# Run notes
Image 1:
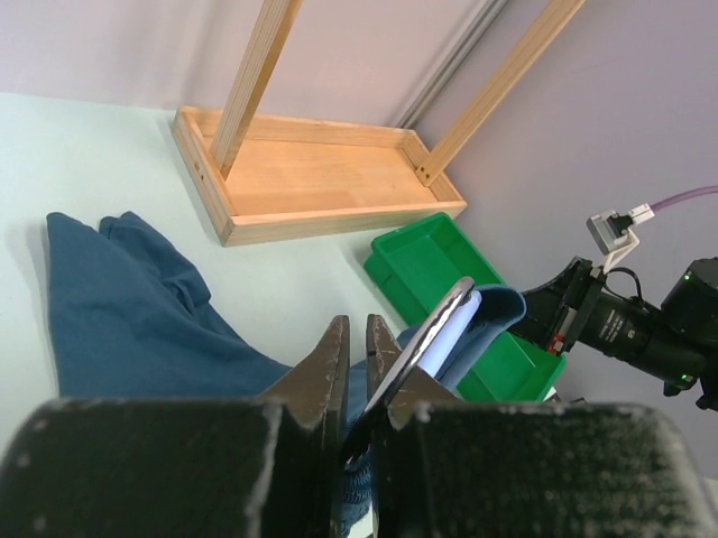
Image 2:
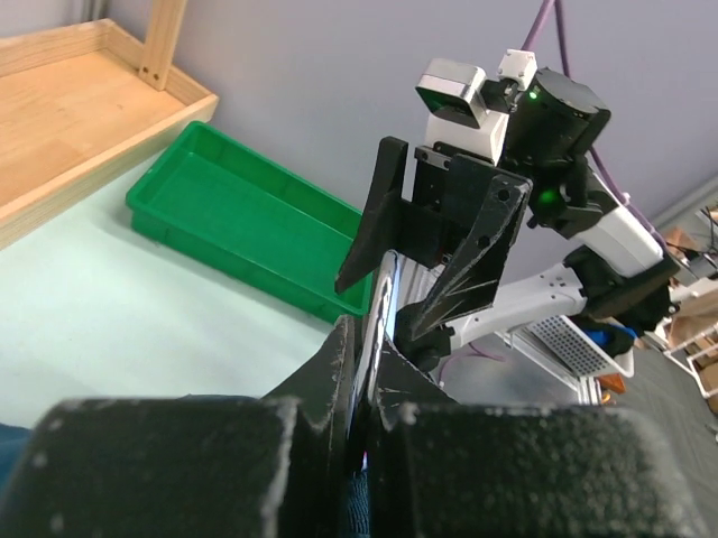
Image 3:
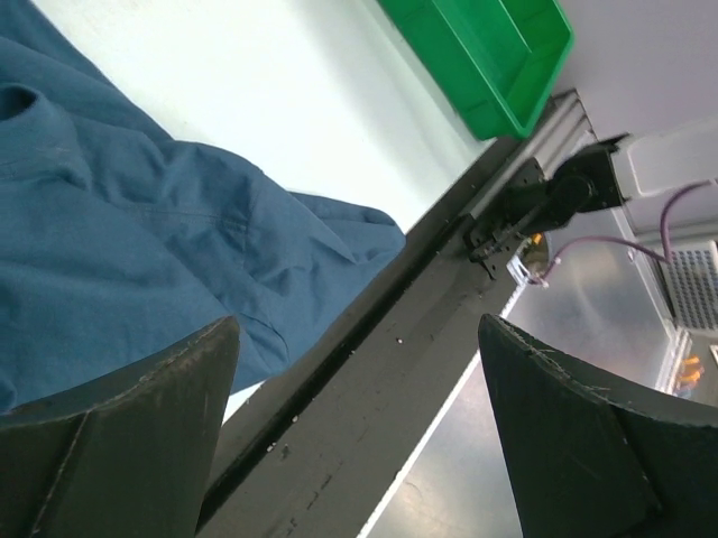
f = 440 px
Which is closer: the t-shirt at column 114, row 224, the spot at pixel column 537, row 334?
the t-shirt at column 114, row 224
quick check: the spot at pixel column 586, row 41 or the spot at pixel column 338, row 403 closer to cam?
the spot at pixel column 338, row 403
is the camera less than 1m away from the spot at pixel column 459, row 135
yes
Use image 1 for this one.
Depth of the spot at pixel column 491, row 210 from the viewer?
about 0.970m
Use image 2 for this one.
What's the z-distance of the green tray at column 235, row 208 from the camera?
about 0.756m
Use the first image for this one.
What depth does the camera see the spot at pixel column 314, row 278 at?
about 0.688m
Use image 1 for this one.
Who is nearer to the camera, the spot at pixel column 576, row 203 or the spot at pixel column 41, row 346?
the spot at pixel column 41, row 346
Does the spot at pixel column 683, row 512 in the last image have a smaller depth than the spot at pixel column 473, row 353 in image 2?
yes
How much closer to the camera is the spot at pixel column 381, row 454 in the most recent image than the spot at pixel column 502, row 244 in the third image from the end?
0.557m
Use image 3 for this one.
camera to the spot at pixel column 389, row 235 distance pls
about 0.416m
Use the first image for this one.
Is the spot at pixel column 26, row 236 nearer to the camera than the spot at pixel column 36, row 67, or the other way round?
the spot at pixel column 26, row 236
